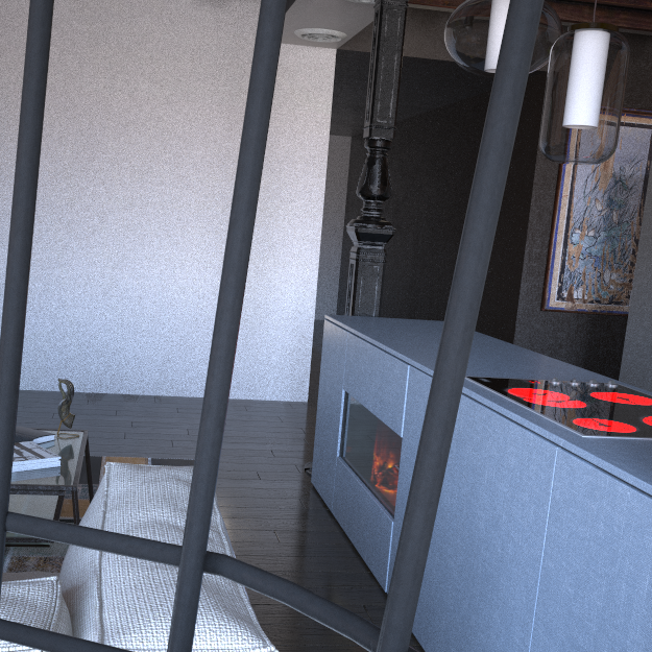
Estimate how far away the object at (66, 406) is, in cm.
344.8
